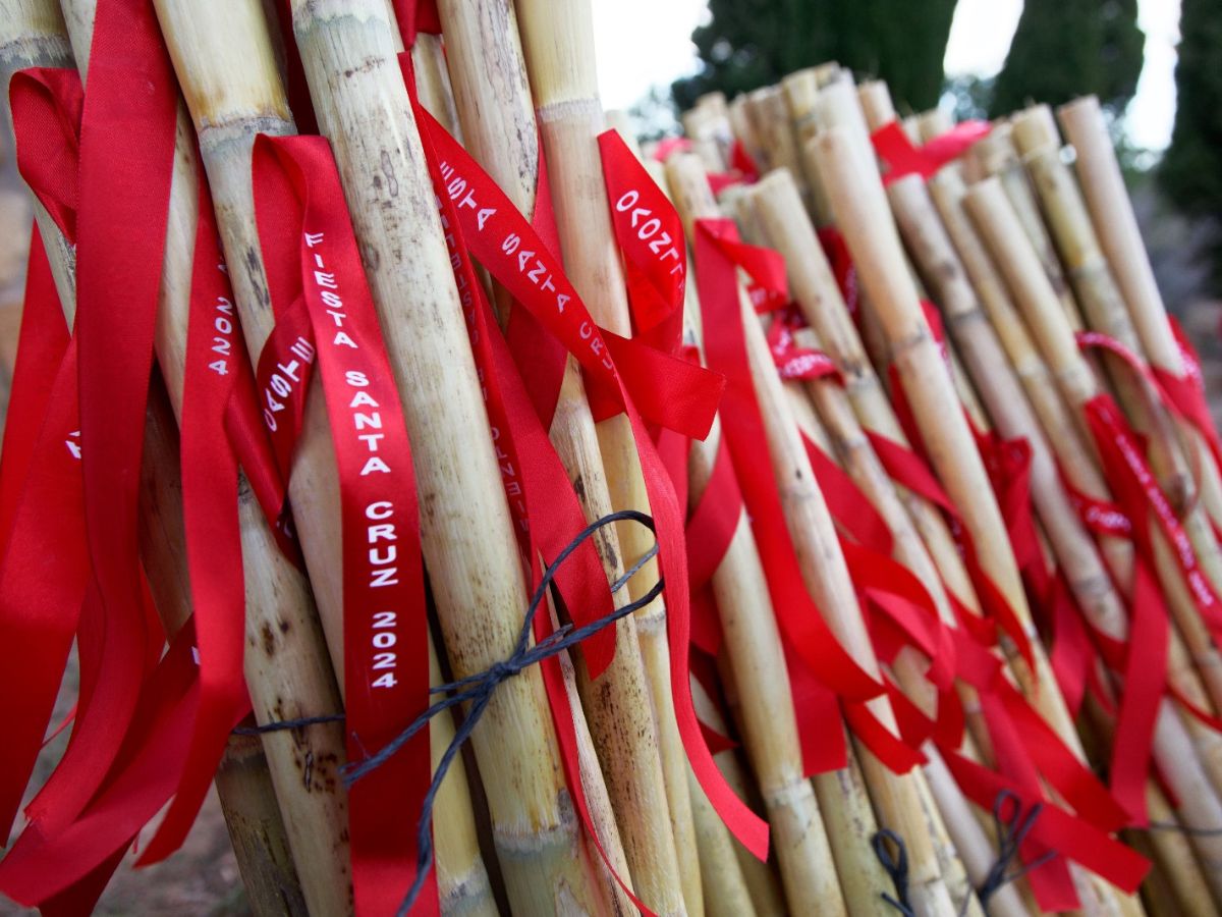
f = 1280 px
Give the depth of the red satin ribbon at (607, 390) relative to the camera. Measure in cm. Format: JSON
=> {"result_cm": 57.4}
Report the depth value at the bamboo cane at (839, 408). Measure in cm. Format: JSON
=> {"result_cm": 83.6}
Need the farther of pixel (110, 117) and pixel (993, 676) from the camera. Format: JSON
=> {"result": "pixel (993, 676)"}
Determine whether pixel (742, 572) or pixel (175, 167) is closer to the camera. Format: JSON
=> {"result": "pixel (175, 167)"}
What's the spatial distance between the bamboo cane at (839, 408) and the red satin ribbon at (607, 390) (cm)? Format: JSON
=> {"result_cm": 30.2}
